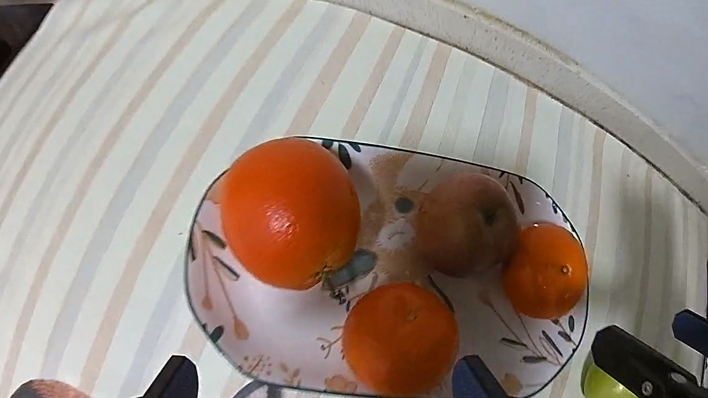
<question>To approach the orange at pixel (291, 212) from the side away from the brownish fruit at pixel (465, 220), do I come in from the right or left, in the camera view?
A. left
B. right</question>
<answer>A</answer>
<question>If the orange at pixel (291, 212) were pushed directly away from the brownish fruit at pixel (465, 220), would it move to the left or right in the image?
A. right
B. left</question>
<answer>B</answer>
